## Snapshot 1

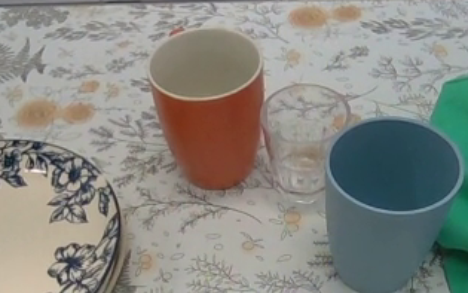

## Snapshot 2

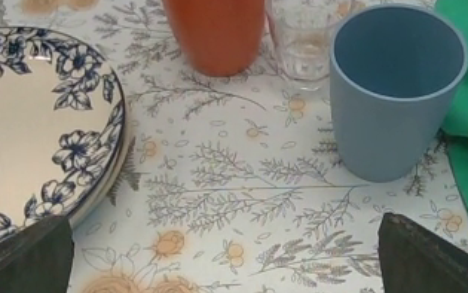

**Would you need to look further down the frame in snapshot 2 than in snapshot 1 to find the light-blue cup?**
no

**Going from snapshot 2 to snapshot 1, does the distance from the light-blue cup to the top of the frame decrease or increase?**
increase

